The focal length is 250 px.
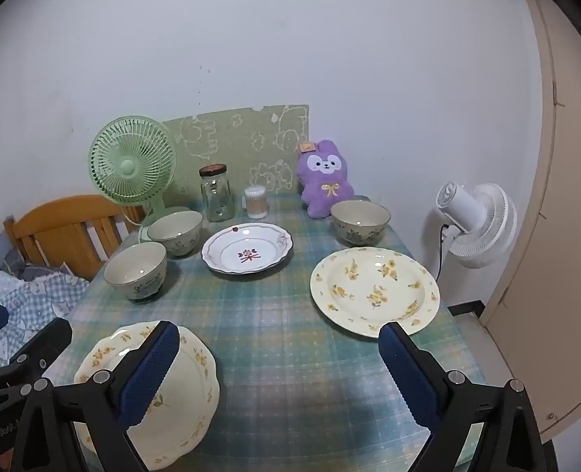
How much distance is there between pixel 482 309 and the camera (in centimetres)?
109.7

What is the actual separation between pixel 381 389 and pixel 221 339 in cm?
22.6

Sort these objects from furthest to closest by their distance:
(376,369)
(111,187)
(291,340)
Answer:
(111,187) → (291,340) → (376,369)

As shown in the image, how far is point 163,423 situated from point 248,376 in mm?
125

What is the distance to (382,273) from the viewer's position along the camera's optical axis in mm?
418

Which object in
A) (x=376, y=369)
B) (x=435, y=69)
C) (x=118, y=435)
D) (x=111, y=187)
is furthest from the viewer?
(x=435, y=69)

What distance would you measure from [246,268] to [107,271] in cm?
26.3

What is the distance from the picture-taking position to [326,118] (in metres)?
0.648

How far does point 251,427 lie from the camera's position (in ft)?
0.689

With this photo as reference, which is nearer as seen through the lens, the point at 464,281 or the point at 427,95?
the point at 427,95

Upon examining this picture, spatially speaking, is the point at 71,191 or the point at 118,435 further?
the point at 71,191

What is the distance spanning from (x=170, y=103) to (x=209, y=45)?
0.679ft

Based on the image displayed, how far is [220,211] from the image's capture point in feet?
2.048

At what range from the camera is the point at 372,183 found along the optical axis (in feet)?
2.467

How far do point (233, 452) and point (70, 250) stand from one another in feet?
3.497

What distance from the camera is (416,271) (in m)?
0.384

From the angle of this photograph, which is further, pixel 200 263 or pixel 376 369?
pixel 200 263

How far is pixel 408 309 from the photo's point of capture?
334mm

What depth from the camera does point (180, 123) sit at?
2.034 ft

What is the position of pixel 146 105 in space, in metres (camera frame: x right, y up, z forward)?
(-0.417, 0.398, 0.573)

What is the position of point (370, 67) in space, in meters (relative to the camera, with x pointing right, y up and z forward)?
(0.234, 0.488, 0.568)

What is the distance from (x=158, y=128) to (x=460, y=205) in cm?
79.1

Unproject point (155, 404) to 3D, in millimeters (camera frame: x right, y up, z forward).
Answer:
(-161, -201, 216)
